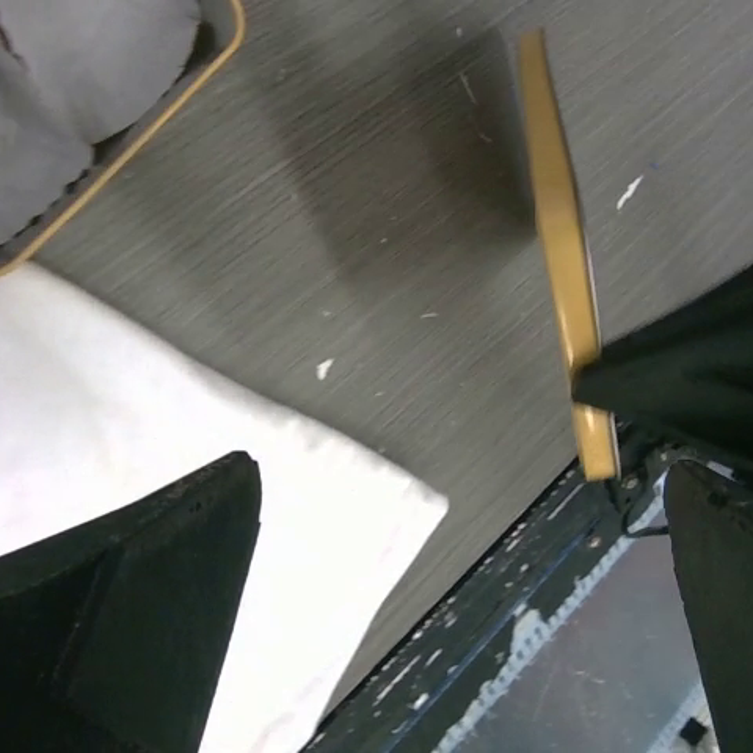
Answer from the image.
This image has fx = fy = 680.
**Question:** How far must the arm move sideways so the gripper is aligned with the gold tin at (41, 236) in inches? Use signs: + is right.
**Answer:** -4.7

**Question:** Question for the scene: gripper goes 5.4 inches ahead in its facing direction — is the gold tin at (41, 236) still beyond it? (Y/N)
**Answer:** N.

